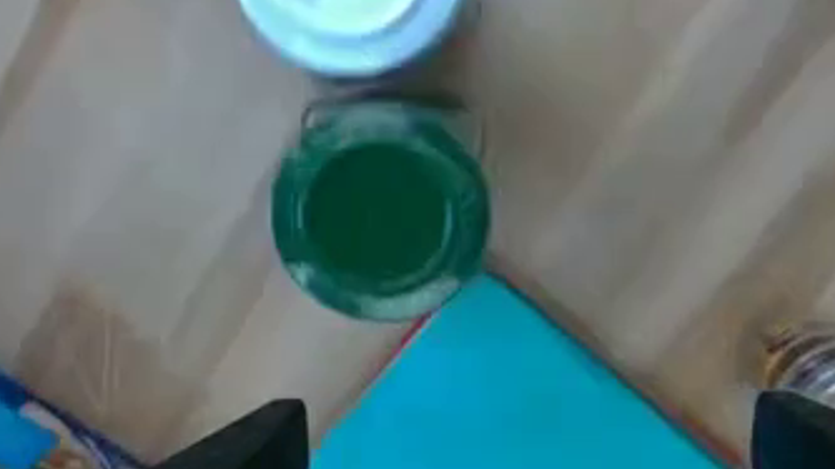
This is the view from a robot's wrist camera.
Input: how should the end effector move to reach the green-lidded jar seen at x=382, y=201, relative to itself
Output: 2 cm to the left, 2 cm up, 6 cm forward.
